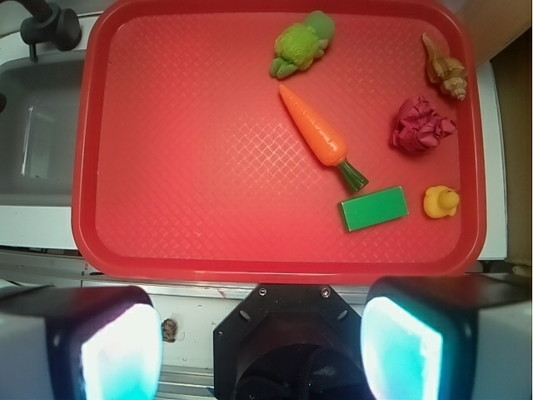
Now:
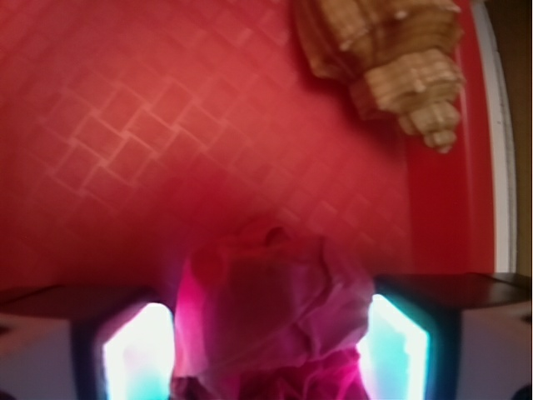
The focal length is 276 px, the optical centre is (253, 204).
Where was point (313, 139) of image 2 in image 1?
[429, 98]
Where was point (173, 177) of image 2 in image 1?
[395, 100]
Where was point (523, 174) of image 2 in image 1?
[505, 123]
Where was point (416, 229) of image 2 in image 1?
[459, 128]
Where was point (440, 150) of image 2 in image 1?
[461, 99]
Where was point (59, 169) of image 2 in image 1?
[371, 94]
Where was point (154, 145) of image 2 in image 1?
[391, 93]
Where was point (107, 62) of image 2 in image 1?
[383, 75]
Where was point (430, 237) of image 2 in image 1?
[463, 129]
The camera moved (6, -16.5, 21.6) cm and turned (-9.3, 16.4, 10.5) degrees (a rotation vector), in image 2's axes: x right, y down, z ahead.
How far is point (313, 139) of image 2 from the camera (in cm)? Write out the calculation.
Same point in image 1: (429, 98)
Lens distortion: too large to triangulate
Estimated depth ≈ 7.5 cm
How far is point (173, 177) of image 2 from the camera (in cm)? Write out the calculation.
Same point in image 1: (395, 100)
Lens distortion: small
With the camera's turn undone = (395, 100) rotated by (9.3, -16.4, -10.5) degrees = (289, 40)
Disparity in y = 40 − 177 = -137 px
Pixels from centre = 40 − 204 = -164 px
Depth = (focal length × move down − pixels from centre × move ahead) / disparity = (276 × (-16.5) − (-164) × 21.6) / (-137) = (-4554 − (-3542.4)) / (-137) = -1011.6 / (-137) = 7.4 cm
